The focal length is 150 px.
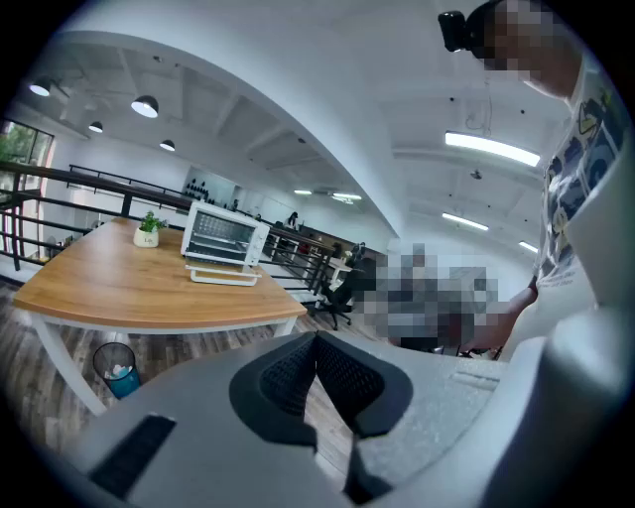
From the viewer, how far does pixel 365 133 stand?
218.3cm

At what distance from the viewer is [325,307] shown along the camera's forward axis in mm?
2378

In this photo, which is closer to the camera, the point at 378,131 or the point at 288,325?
the point at 288,325

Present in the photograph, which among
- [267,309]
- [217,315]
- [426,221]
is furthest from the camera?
[426,221]

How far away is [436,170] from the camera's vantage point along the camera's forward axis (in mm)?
2636

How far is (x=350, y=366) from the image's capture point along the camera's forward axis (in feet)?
0.22

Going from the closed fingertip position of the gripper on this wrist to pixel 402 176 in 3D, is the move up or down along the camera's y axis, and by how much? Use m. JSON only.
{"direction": "up", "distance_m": 2.255}

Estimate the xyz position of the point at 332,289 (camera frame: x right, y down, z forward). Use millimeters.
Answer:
(250, 493, 2184)

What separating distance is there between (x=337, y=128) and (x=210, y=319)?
2.56 m

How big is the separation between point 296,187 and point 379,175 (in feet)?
13.18

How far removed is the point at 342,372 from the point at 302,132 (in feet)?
7.33

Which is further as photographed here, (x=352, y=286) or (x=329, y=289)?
(x=329, y=289)

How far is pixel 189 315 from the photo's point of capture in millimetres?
357

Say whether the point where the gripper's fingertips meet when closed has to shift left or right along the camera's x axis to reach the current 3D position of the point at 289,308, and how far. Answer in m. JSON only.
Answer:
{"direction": "left", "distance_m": 0.130}

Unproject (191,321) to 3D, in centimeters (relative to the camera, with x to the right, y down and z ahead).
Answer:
(-36.2, 19.3, 34.3)

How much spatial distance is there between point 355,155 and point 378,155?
0.86 metres

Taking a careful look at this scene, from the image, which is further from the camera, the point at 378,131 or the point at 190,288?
the point at 378,131

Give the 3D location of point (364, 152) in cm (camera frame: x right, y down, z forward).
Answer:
(87.9, -188.3, 232.8)

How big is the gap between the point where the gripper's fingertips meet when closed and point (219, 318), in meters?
0.47

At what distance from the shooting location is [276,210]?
5.74m

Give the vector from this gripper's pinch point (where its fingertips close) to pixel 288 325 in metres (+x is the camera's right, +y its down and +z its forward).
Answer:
(-0.145, 0.292, 0.584)

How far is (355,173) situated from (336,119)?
2.985ft

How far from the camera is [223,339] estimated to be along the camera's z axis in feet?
3.60

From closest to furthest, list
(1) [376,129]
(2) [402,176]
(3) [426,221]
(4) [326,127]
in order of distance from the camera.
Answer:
(4) [326,127], (1) [376,129], (2) [402,176], (3) [426,221]

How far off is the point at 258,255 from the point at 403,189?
4.63m

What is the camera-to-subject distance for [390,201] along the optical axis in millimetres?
3538

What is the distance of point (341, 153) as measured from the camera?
1.99m
